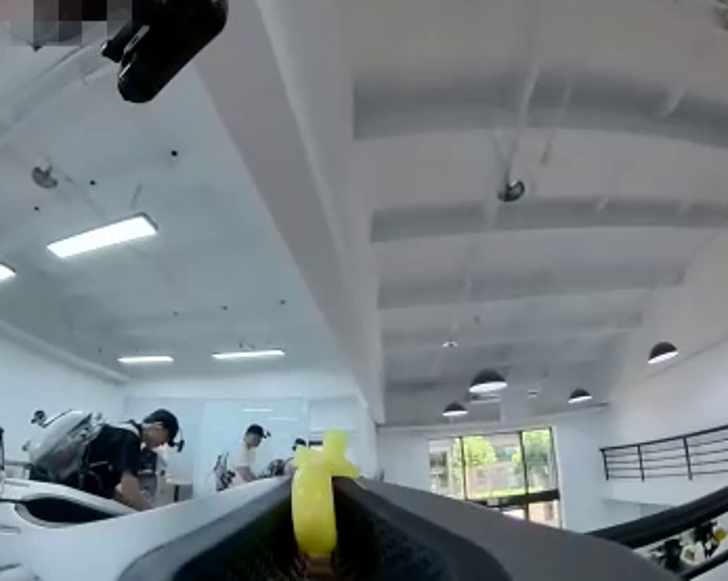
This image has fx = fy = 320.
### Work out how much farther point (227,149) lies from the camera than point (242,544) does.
around 8.2 feet

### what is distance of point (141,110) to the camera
around 6.8 feet

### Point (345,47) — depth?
around 6.4 feet

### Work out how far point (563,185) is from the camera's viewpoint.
around 10.3 feet

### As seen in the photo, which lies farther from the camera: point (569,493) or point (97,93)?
point (569,493)

